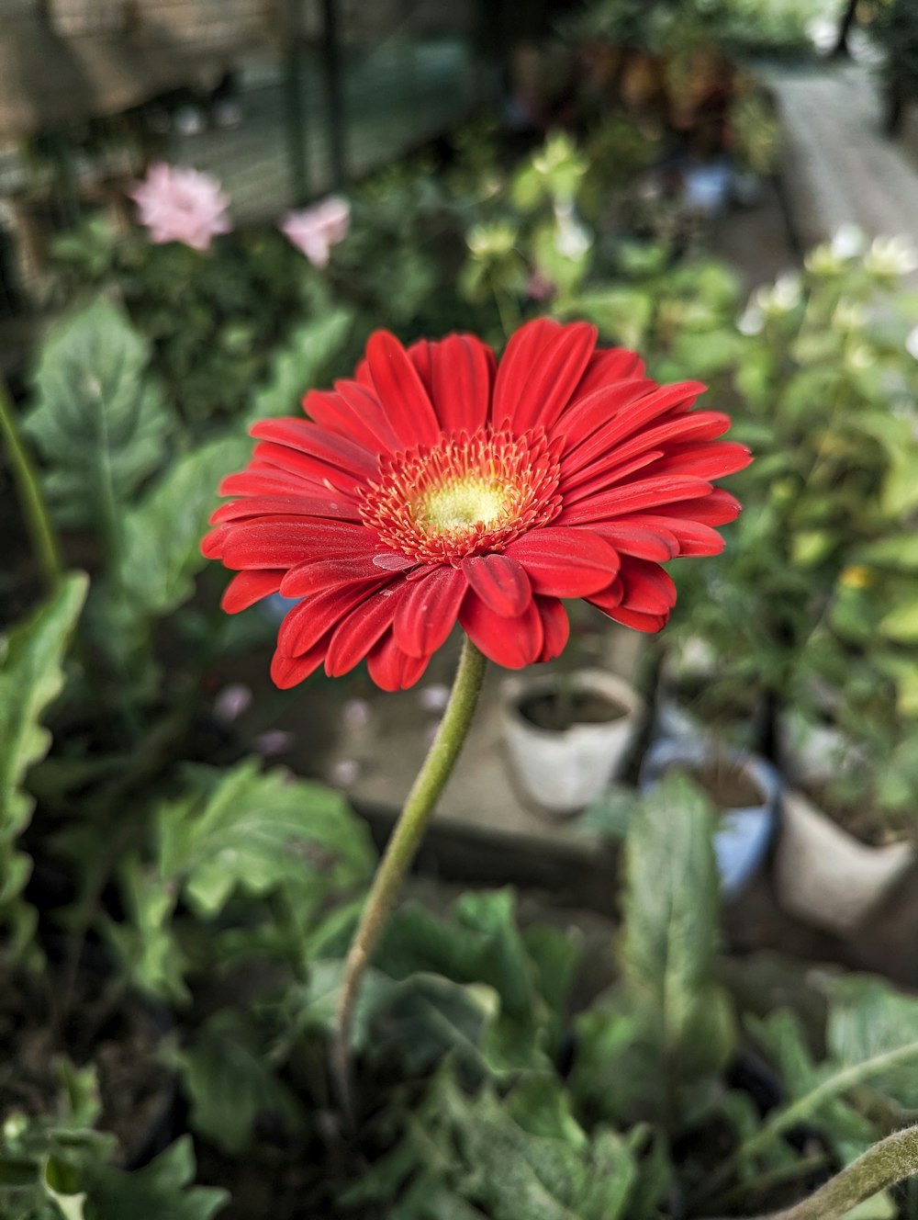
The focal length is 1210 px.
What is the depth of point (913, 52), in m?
0.30
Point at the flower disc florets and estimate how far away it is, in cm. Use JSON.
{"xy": [462, 494], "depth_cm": 23.3}
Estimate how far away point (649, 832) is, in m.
0.35
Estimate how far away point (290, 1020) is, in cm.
34.0
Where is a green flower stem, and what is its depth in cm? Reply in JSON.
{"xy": [408, 841], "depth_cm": 23.5}
